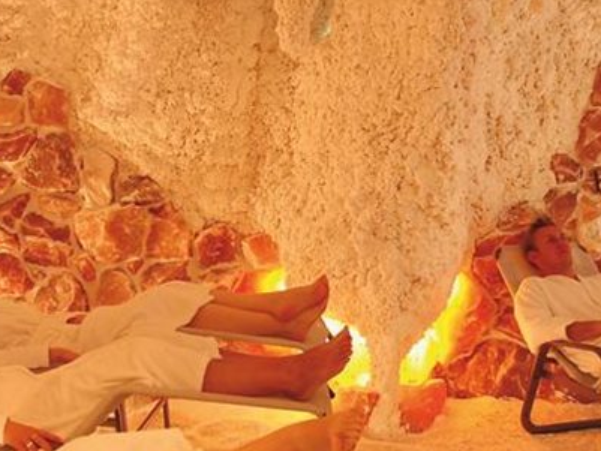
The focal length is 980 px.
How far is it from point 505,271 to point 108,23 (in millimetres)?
1946

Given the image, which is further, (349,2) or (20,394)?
(349,2)

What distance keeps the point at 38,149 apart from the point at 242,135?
89 centimetres

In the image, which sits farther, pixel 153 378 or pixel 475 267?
pixel 475 267

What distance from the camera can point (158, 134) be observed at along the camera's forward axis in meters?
4.25

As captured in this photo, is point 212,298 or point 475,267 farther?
point 475,267

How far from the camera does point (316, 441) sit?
6.73 feet

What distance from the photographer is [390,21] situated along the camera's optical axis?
3818 millimetres

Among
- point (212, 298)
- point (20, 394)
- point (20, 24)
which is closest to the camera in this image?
point (20, 394)

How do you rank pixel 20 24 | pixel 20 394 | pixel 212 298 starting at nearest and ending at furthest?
pixel 20 394
pixel 212 298
pixel 20 24

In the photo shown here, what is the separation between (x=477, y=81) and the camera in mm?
3976

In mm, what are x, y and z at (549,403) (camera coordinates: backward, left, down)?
(-4354, -1077, 777)

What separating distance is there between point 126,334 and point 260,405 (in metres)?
0.72

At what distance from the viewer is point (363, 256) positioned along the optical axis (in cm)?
399

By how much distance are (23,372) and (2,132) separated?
1668 millimetres

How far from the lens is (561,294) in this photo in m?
4.02

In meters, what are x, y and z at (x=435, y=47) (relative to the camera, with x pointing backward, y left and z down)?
(-3.77, -0.50, -0.67)

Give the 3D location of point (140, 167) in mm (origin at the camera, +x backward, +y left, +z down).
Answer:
(-4311, 709, -258)

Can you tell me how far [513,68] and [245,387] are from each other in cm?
209

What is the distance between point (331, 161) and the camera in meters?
4.07

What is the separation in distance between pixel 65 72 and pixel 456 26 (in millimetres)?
1666

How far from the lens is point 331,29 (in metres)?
3.99

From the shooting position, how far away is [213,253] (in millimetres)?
4423
